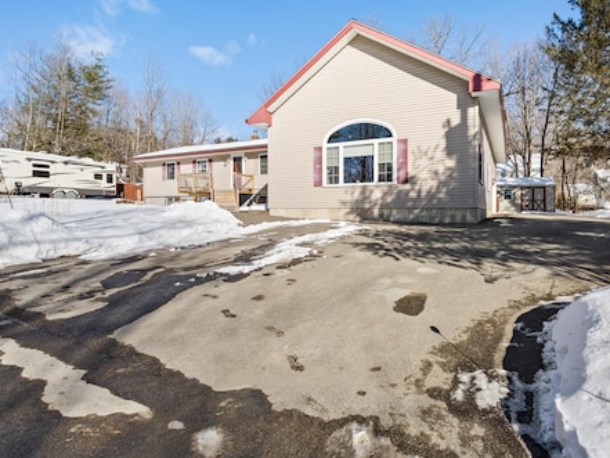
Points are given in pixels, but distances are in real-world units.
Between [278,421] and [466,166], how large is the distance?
30.7ft

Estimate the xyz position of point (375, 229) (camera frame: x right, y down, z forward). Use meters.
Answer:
(1.87, -0.01, 9.15)

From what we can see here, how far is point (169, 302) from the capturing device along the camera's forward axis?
457 centimetres

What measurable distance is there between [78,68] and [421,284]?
36832mm

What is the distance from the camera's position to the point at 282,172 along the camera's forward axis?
42.3 ft

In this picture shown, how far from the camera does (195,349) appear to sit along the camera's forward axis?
11.1 feet

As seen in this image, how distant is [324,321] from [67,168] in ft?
76.9

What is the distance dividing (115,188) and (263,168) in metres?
12.1

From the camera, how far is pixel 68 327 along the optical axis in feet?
13.1

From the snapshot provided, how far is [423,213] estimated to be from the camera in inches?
410

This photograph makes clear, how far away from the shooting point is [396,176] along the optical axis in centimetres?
1070

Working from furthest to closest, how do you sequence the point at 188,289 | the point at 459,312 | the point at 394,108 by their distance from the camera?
1. the point at 394,108
2. the point at 188,289
3. the point at 459,312

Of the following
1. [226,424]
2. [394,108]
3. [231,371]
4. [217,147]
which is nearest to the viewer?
[226,424]

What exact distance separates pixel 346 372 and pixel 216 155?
18.4m

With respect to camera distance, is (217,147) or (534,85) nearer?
(217,147)

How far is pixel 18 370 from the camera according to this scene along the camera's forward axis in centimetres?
311

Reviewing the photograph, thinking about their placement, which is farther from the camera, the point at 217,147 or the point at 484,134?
the point at 217,147

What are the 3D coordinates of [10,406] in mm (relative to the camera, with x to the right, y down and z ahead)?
(-1955, 1183, 2608)

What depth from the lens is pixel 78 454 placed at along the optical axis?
6.94 ft

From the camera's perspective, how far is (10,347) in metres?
3.52

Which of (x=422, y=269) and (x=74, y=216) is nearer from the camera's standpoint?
(x=422, y=269)

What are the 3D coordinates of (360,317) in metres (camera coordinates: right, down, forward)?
(0.59, 0.93, 3.71)

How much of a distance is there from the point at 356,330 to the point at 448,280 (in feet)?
5.91
